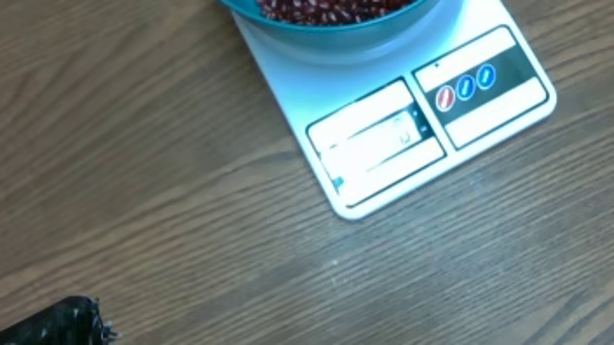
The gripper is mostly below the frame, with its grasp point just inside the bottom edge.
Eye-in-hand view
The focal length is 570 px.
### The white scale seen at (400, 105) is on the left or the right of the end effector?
Right

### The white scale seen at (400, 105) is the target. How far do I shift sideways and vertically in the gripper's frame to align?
Right by 12 millimetres, then down by 66 millimetres

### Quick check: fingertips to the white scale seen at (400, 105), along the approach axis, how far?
About 245 millimetres

